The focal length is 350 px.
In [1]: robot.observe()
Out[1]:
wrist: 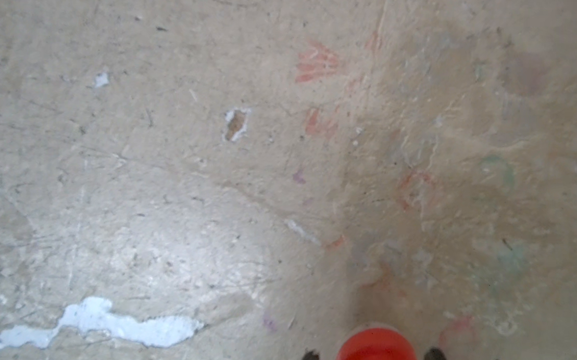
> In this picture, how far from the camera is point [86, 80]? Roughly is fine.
114 millimetres.
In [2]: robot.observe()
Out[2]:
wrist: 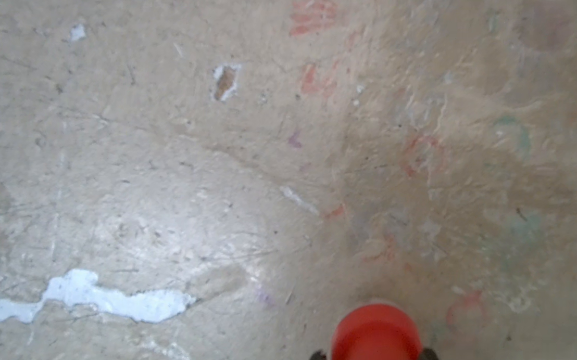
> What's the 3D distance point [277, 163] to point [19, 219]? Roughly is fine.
73 millimetres.
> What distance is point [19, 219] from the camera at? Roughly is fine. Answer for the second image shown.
118 millimetres.
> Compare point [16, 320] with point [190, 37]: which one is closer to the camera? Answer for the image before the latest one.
Point [190, 37].
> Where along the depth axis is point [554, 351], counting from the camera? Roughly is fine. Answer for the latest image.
98 millimetres.
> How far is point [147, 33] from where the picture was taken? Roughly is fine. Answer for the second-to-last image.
109 millimetres.
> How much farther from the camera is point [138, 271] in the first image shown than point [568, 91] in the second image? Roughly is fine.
37 millimetres.
